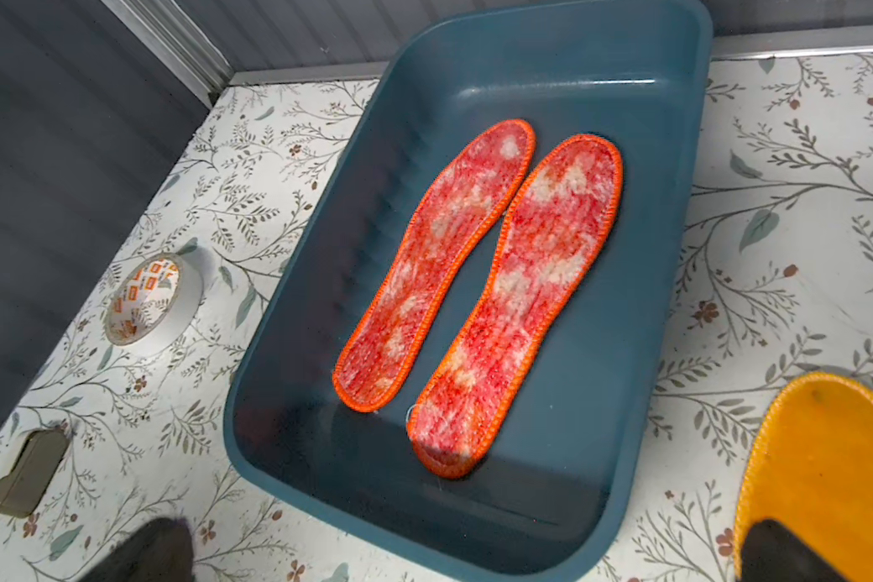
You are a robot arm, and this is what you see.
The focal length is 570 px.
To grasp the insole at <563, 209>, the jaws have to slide right.
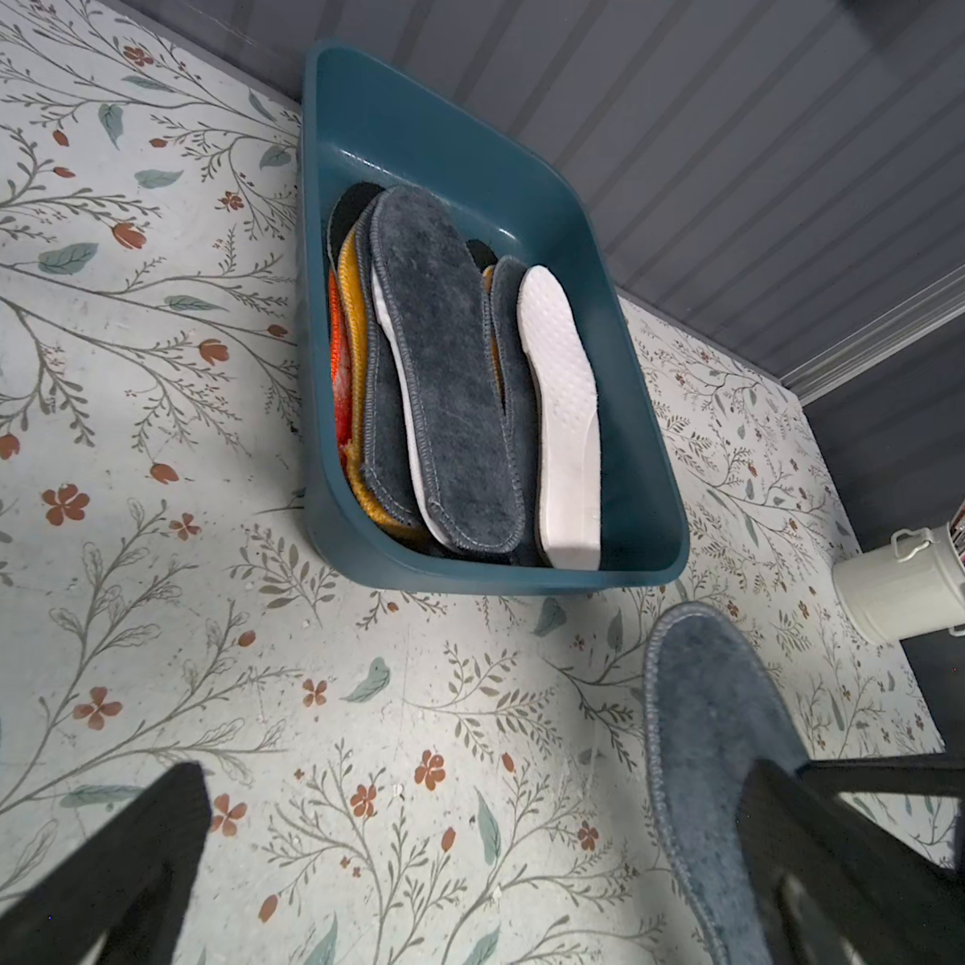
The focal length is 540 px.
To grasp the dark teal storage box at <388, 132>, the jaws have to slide left.
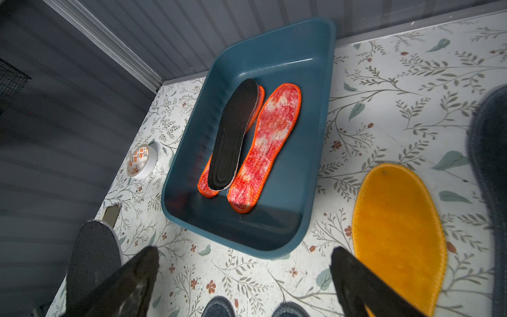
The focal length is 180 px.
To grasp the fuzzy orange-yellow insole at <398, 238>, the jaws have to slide right.
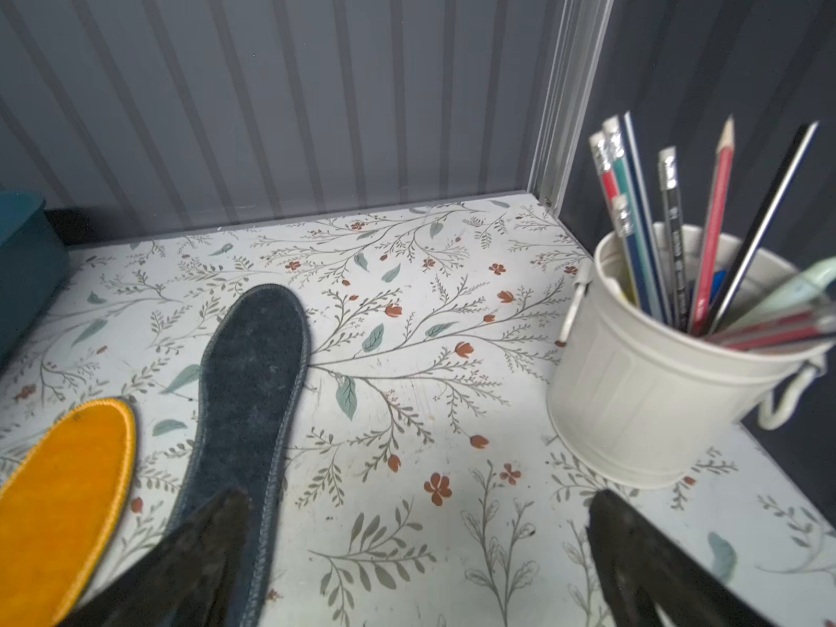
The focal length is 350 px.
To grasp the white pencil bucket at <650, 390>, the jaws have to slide right.
